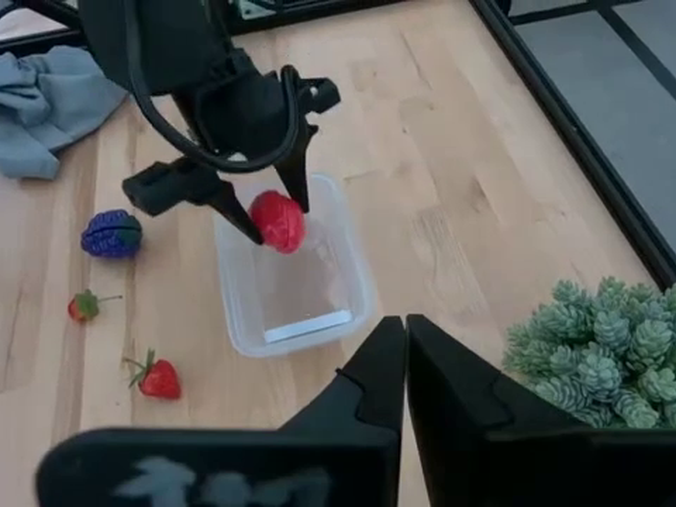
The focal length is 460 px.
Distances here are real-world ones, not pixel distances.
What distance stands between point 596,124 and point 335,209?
5.058 feet

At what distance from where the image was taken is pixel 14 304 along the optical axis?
1.534 ft

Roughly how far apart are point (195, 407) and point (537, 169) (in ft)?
1.379

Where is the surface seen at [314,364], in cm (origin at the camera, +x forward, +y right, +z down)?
(40.6, -2.0, 9.8)

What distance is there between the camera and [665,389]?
0.244m

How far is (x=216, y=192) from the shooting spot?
33.9 centimetres

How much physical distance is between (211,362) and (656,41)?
2248mm

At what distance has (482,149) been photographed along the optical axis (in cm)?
51.4

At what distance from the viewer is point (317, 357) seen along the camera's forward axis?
409 millimetres

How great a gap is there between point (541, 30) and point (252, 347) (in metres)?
2.103

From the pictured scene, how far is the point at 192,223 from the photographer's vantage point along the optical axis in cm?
49.9

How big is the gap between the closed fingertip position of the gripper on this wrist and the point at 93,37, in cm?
22.4

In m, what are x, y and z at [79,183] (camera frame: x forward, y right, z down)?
(0.544, -0.303, -0.082)

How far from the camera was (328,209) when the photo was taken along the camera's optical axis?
490 millimetres

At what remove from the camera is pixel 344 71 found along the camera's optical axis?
606 millimetres

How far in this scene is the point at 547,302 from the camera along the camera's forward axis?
41.3 centimetres

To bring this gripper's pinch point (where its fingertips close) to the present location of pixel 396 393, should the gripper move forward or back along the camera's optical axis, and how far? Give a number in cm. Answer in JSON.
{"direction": "back", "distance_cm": 4.2}

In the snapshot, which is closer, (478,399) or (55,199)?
(478,399)

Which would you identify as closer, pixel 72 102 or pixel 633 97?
pixel 72 102

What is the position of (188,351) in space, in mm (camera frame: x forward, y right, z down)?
(424, -138, 90)

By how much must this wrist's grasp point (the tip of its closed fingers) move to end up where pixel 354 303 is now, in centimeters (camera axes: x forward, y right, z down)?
(32.1, 0.1, 2.8)

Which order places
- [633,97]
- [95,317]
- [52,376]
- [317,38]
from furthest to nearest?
[633,97] → [317,38] → [95,317] → [52,376]

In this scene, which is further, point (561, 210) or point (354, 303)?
point (561, 210)

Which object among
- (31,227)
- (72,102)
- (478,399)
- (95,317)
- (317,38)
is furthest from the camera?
(317,38)

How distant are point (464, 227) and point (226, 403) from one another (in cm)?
28.3

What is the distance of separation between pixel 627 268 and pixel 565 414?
43.7 centimetres

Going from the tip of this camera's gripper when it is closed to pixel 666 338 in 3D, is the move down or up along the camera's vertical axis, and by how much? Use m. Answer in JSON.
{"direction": "down", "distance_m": 0.030}
